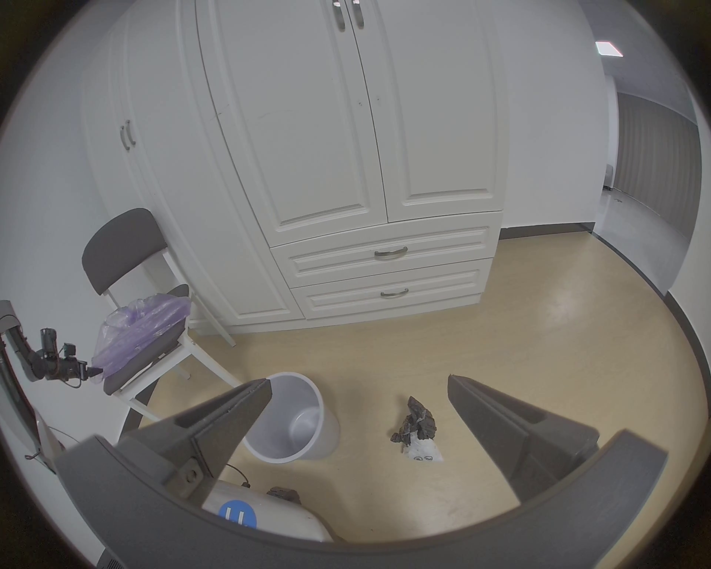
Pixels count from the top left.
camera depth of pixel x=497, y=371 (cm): 55.4
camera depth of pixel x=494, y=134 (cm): 37.5
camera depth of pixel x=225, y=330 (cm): 93.0
